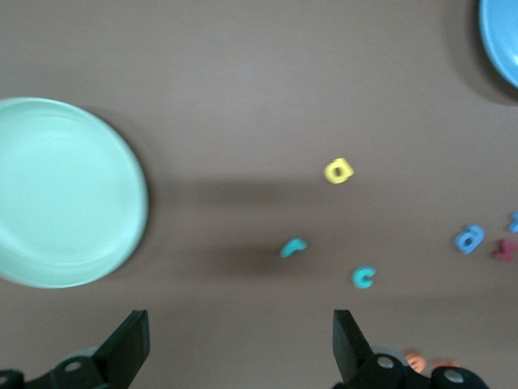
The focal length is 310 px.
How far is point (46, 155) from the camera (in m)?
0.333
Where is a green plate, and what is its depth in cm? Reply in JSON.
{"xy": [74, 192], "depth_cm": 34.1}
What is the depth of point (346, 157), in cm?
35.8
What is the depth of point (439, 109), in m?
0.353
